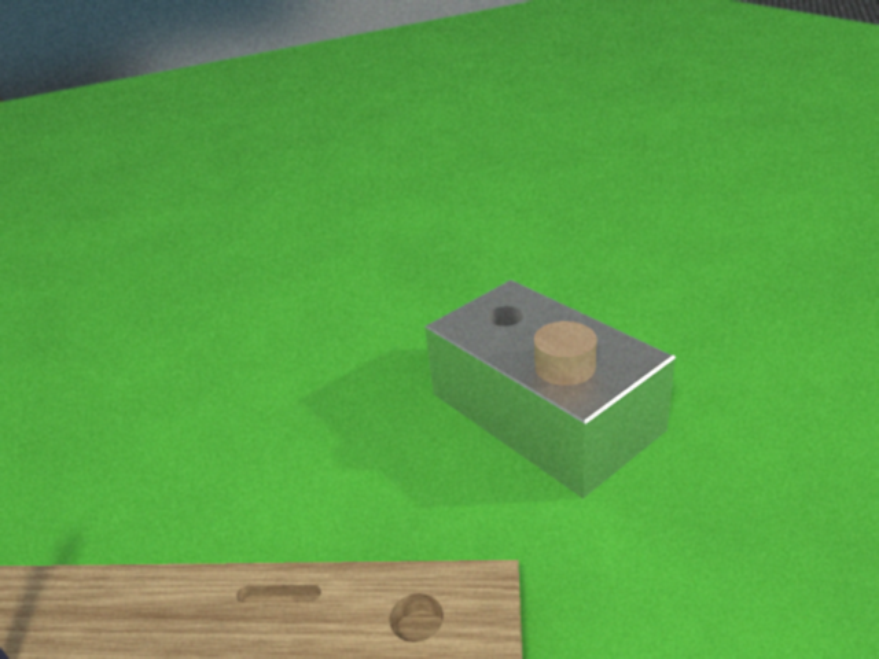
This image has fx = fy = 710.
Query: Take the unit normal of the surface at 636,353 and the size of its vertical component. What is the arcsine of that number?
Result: Approximately 90 degrees.
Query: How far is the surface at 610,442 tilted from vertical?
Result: Approximately 0 degrees.
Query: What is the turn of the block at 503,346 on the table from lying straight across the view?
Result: Approximately 50 degrees.
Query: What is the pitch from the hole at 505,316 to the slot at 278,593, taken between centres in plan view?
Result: Approximately 5 inches.
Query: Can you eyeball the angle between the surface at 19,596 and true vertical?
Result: Approximately 90 degrees.
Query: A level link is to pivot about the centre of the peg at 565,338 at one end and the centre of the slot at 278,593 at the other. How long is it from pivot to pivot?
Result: Approximately 4 inches.
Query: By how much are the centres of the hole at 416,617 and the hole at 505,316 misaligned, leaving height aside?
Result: Approximately 4 inches.
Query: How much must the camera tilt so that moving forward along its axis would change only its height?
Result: Approximately 56 degrees.
